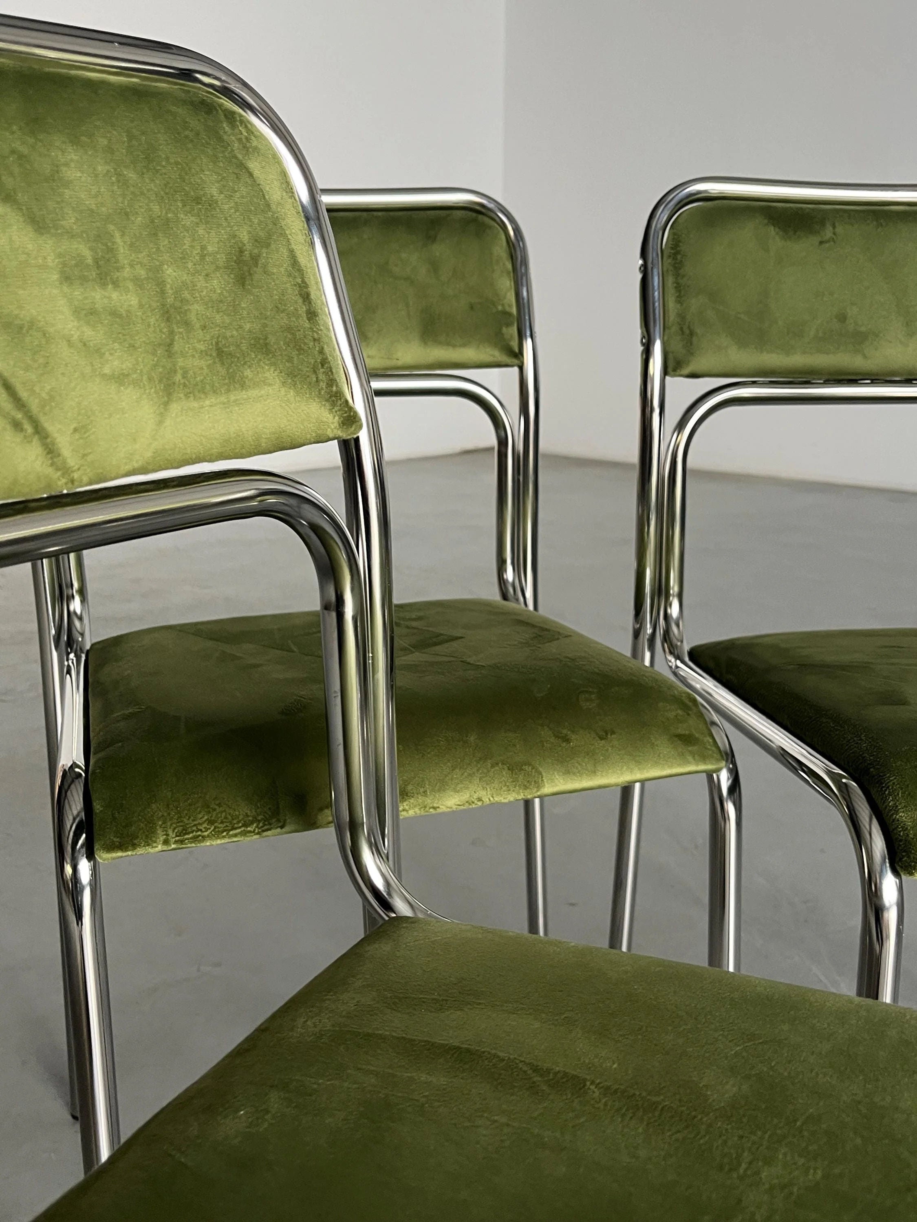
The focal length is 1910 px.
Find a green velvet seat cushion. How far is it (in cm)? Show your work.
Pixel: (451, 711)
Edge pixels: (94, 741), (691, 702)
Span in pixels = √((691 − 94)² + (741 − 702)²) = 598 px
Actual span ≈ 39.8 cm
Distance = focal length × actual span / span in pixels = 1910 × 39.8 / 598 = 127.1 cm
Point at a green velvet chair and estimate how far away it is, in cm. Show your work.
Pixel: (450, 334)
Edge pixels: (413, 193), (542, 932)
Span in pixels = √((542 − 413)² + (932 − 193)²) = 750 px
Actual span ≈ 65.1 cm
Distance = focal length × actual span / span in pixels = 1910 × 65.1 / 750 = 165.8 cm
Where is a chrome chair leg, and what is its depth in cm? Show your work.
Pixel: (77, 857)
Edge pixels: (58, 559), (97, 1160)
Span in pixels = √((97 − 58)² + (1160 − 559)²) = 602 px
Actual span ≈ 38.6 cm
Distance = focal length × actual span / span in pixels = 1910 × 38.6 / 602 = 122.5 cm
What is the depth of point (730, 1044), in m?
0.940
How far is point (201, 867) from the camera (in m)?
1.879
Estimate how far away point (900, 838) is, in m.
1.212
